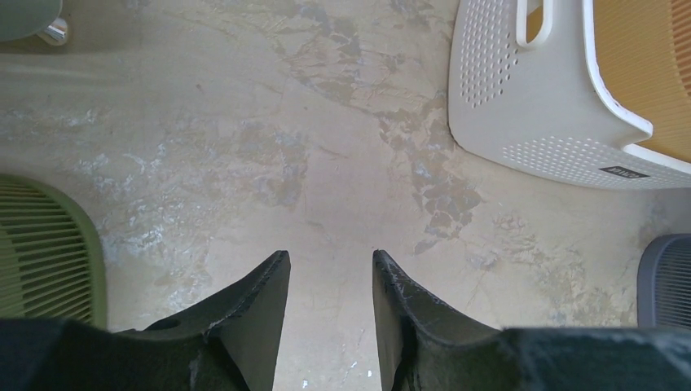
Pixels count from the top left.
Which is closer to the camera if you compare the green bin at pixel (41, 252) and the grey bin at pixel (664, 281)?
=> green bin
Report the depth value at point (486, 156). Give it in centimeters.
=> 43.1
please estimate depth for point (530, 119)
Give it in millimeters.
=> 316
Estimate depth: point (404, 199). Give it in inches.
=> 16.1
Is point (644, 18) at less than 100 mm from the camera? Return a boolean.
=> False
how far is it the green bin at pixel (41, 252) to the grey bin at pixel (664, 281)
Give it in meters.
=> 0.721
